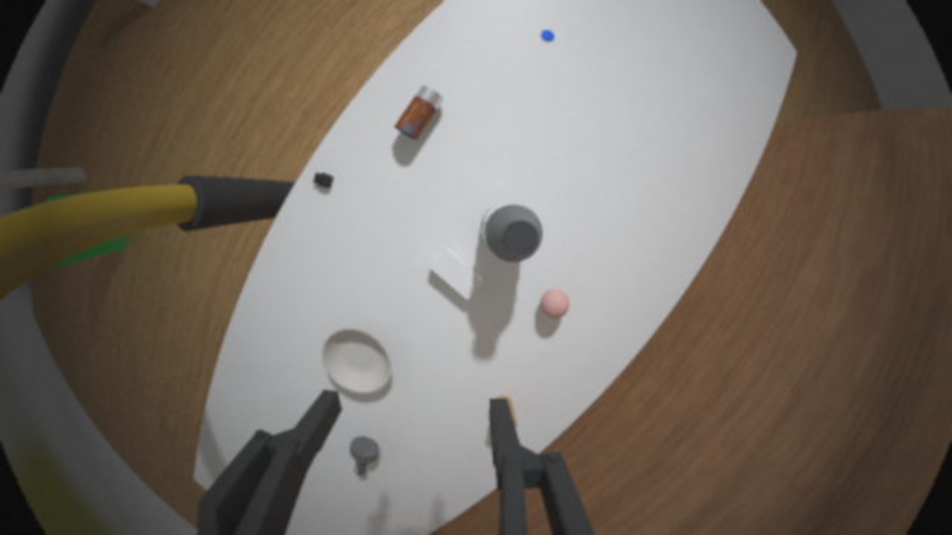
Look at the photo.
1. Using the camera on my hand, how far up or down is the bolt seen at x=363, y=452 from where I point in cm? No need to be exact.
Just 28 centimetres down.
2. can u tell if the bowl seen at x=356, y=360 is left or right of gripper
Going by the photo, left.
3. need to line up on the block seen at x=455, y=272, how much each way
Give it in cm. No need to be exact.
About 1 centimetre to the right and 0 centimetres up.
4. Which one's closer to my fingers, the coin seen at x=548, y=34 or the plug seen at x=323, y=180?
The plug is nearer.
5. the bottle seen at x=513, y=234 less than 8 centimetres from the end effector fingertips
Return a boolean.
false
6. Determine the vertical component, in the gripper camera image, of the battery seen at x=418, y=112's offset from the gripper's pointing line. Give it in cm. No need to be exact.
Target offset 20 centimetres up.
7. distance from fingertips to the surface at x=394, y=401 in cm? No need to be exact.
I estimate 34 centimetres.
